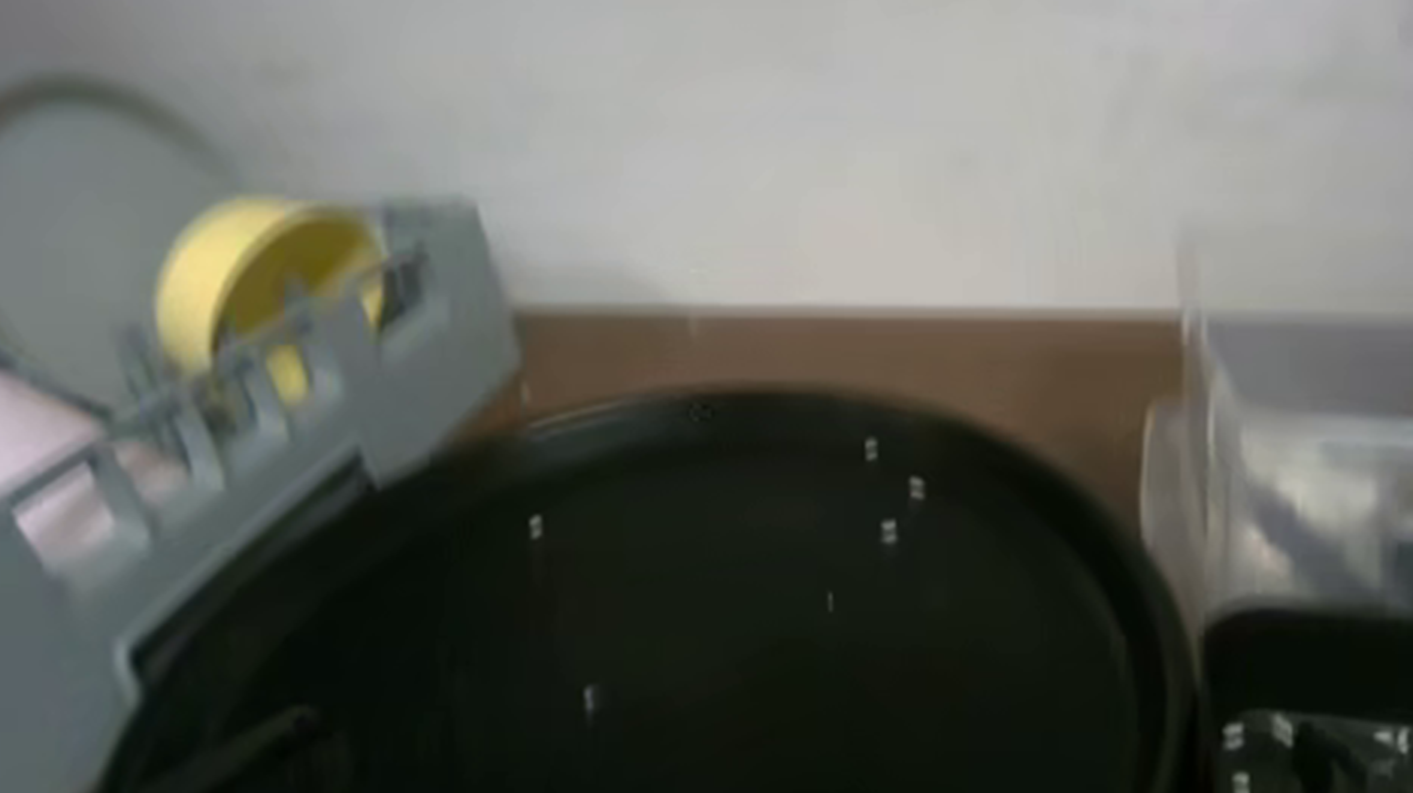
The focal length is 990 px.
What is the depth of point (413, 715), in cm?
34.8
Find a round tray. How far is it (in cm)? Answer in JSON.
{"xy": [733, 652], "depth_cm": 36.1}
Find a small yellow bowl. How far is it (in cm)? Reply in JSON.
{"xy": [261, 243], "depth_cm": 46.1}
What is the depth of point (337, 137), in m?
0.671
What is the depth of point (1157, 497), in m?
0.415
